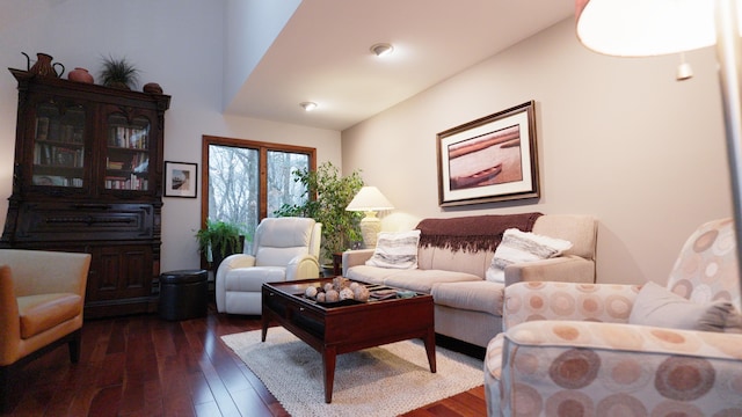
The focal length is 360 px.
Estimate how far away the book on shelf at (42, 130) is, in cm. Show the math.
Edge pixels: (42, 117), (42, 140)
True size ≈ 21.5 cm
Size in the image = 140 - 117 = 23 px
Distance = focal length × true size / size in the image = 360 × 21.5 / 23 = 336.5 cm
